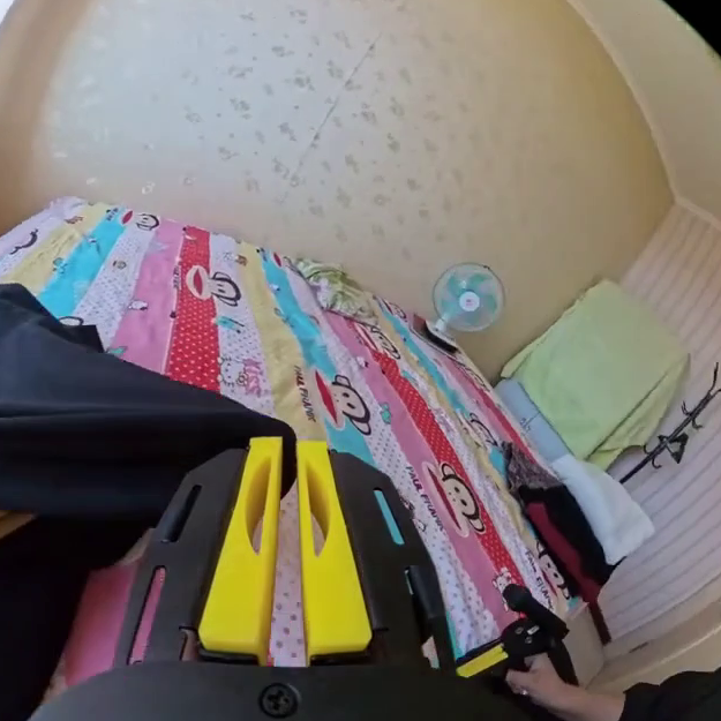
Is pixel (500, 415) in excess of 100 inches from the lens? no
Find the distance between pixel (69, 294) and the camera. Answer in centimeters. Its depth is about 56.2 centimeters.
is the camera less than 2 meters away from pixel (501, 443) yes
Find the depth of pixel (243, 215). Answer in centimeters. I'd estimate 134.6 centimeters.
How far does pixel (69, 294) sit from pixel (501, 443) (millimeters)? It comes to 1435 millimeters.
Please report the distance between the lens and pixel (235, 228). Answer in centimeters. It's roughly 136.4 centimeters from the lens.
